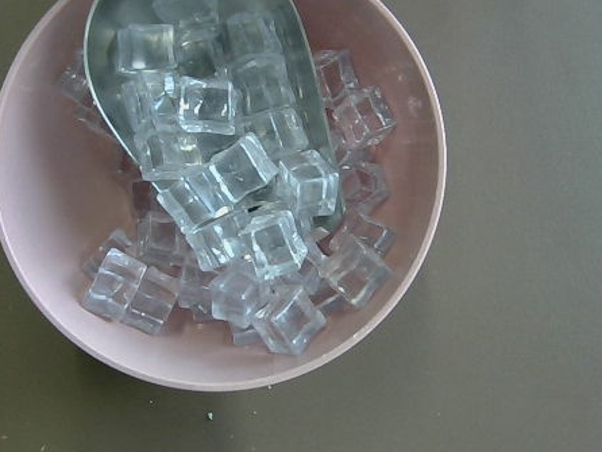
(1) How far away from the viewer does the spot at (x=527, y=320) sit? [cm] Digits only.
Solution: 36.2
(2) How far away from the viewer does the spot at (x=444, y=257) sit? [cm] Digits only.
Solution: 36.3
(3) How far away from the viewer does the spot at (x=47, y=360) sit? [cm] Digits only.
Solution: 35.7
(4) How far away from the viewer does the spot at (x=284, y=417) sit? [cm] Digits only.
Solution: 35.7
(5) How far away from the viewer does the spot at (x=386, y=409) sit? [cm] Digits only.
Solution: 35.8
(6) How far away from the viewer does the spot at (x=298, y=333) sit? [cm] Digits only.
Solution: 28.2
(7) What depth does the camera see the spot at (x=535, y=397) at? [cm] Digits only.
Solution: 35.9
